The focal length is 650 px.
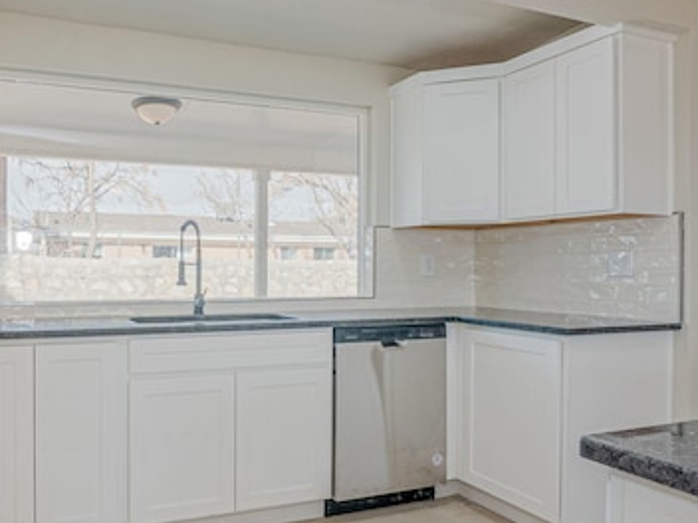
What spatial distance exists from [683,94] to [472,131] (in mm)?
955

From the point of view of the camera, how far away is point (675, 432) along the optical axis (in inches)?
42.9

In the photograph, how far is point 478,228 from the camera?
13.3 feet

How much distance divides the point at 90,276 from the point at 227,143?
1021 mm

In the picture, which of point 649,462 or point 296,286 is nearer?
point 649,462

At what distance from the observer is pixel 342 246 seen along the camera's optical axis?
379cm

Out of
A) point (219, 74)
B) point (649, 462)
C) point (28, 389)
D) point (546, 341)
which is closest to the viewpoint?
point (649, 462)

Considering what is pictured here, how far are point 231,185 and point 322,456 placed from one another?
152 cm

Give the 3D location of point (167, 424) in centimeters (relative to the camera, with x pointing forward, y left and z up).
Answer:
(264, 76, -68)

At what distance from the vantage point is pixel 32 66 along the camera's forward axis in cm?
293

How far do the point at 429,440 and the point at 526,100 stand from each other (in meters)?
1.74

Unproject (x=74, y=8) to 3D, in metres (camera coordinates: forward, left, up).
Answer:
(2.87, 1.26, 1.16)

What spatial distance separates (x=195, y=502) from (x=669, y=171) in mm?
2491

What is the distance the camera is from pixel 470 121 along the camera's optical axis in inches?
138

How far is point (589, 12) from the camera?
2.65 metres

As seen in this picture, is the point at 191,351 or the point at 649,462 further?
the point at 191,351

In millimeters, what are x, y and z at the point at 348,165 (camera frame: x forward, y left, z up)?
(3825, 17, 564)

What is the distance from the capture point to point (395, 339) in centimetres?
315

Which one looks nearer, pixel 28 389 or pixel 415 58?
pixel 28 389

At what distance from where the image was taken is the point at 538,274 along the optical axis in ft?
12.2

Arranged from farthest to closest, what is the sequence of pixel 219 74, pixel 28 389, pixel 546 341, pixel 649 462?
1. pixel 219 74
2. pixel 546 341
3. pixel 28 389
4. pixel 649 462

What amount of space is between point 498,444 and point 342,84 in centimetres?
208

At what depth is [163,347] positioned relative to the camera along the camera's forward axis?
2.63 m
